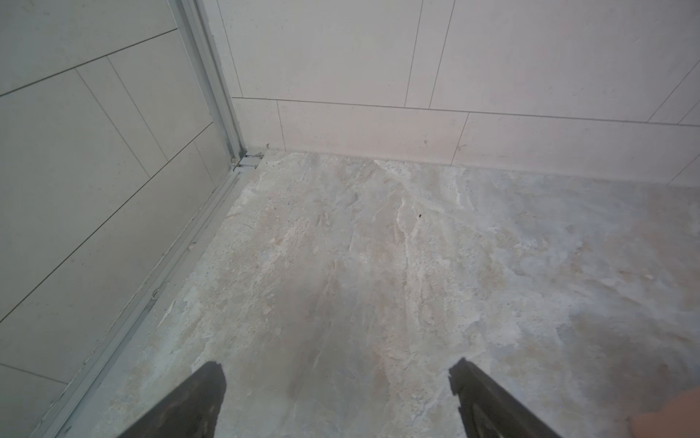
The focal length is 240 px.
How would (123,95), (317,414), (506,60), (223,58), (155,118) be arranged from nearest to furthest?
(317,414) < (123,95) < (155,118) < (506,60) < (223,58)

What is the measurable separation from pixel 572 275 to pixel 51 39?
53.3cm

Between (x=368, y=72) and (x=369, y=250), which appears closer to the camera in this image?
(x=369, y=250)

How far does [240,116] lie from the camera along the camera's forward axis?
1.442 feet

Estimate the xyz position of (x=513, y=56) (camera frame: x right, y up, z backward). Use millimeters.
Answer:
(231, 215, -324)

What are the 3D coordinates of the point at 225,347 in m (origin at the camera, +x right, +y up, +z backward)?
(-0.104, -0.100, -0.223)

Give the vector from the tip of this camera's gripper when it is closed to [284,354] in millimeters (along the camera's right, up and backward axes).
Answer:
(-49, -53, -123)

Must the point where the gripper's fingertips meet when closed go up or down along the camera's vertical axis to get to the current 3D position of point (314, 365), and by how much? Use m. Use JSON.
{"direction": "down", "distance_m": 0.059}

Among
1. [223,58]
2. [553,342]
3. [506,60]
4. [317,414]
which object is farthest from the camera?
[223,58]

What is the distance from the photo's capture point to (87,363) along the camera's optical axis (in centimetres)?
24.7

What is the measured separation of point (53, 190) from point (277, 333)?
237 mm

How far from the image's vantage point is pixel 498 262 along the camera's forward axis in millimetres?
273

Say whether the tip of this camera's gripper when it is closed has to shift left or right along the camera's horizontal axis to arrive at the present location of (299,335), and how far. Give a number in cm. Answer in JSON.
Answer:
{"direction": "left", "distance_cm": 3.8}

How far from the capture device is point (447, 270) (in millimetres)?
268

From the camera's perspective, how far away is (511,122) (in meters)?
0.375

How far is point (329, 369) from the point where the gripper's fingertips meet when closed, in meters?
0.130

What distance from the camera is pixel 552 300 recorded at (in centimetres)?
24.5

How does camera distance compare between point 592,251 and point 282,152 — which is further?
point 282,152

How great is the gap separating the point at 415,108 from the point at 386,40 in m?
0.098

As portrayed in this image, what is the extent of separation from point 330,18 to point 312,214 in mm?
248

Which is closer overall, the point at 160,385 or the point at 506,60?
the point at 160,385

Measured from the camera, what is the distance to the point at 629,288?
0.251m

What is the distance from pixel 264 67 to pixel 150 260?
0.310 metres

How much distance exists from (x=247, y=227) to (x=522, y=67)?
42.0 cm

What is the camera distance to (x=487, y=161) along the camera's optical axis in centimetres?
40.0

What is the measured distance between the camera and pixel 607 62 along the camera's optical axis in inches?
12.42

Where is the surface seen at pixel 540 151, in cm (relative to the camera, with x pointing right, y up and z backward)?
(32.7, 12.0, -39.8)
